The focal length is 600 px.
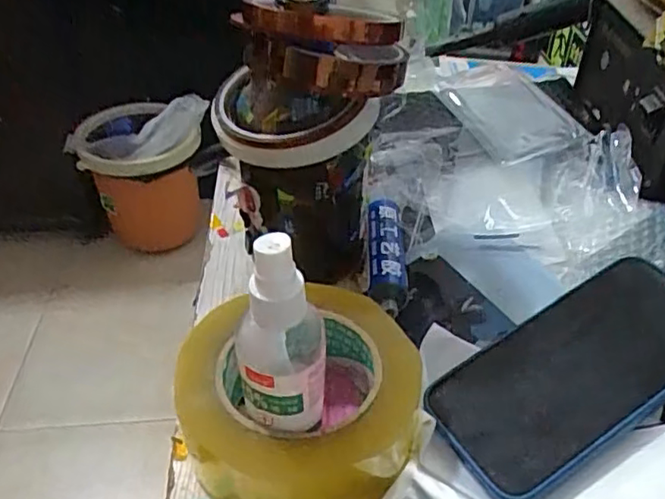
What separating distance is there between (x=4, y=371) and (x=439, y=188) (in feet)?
3.793

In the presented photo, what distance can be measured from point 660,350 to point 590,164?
0.184 meters

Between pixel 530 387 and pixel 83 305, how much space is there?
1370 mm

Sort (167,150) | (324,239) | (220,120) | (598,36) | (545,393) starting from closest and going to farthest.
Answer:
(545,393), (220,120), (324,239), (598,36), (167,150)

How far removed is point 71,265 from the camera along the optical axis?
1.601m

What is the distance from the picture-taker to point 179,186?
4.645 ft

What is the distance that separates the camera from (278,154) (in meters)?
0.331

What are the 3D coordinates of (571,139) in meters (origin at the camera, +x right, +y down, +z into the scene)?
(0.189, -0.087, 0.465)

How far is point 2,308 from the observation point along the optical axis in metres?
1.467

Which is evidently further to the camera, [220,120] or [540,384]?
[220,120]

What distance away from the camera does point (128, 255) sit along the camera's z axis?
5.101 ft

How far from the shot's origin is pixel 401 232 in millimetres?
413

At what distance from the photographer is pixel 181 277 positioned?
1521 mm

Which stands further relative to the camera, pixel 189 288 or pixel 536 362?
pixel 189 288

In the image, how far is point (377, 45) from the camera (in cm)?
32.9

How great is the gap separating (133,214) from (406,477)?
1.237 m

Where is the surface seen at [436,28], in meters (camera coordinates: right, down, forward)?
(0.097, -0.205, 0.556)

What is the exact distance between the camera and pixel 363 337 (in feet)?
1.038

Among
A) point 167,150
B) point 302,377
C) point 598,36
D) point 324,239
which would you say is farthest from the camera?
point 167,150

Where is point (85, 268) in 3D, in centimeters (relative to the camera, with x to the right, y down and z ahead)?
(-62.0, 4.9, 158.9)

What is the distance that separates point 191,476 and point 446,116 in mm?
326

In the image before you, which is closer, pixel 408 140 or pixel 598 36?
pixel 408 140

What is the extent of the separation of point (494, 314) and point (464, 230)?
7.7 centimetres
